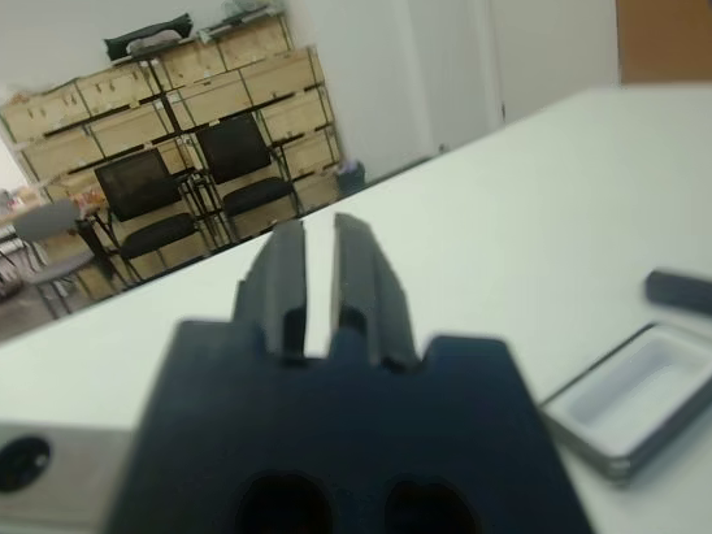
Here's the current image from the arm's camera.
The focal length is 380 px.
The spot at x=708, y=33 appears at a camera distance of 5 ft.
The 3D distance between the spot at x=708, y=33 and the spot at x=170, y=190 comes to 9 ft.
Between the spot at x=63, y=172 and the spot at x=31, y=309, the one more in the foreground is the spot at x=63, y=172.
From the viewpoint of this photo, the spot at x=170, y=190 is 7 ft away.
The straight-line distance between the spot at x=63, y=172 and the spot at x=31, y=309 is 4 ft.
The image puts the spot at x=274, y=165 at a depth of 9 ft.
Relative to the camera, the spot at x=500, y=74 sits at a depth of 9 ft.
The estimated depth of the spot at x=400, y=140 from the camera is 9 ft.
